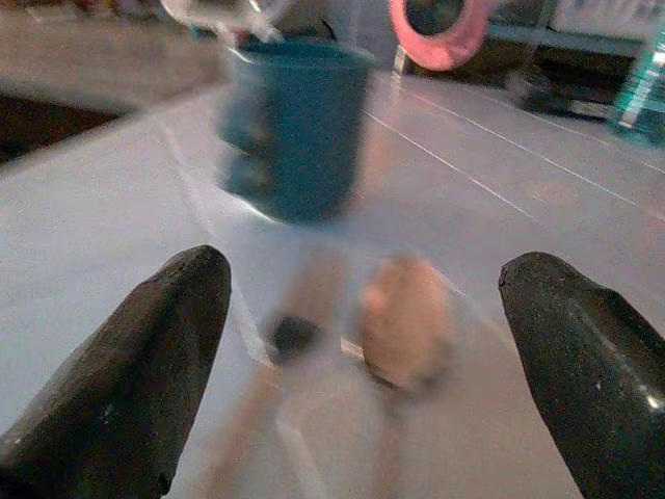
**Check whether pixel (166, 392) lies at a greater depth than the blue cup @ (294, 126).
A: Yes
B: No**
B

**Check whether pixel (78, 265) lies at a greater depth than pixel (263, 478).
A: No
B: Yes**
B

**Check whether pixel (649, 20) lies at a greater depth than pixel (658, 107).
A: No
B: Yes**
B

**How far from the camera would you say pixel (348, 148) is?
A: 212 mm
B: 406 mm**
A

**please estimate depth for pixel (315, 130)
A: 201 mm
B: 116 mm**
A

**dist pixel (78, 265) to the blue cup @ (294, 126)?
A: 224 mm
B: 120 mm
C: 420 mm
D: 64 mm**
B

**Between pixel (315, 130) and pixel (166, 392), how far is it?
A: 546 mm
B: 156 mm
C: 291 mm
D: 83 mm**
B

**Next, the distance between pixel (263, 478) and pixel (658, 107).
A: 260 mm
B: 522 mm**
B

